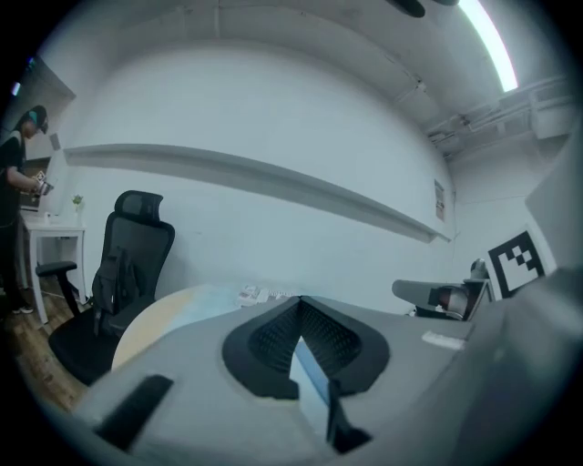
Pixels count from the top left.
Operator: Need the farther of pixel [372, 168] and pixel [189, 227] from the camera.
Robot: pixel [372, 168]
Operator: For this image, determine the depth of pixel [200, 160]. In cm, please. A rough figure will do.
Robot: 83
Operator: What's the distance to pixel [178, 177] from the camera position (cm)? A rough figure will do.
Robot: 79
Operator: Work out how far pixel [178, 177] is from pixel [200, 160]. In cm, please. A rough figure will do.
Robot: 20
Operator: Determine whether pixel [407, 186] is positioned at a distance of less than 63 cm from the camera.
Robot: No.
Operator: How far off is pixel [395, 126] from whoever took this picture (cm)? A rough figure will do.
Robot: 117
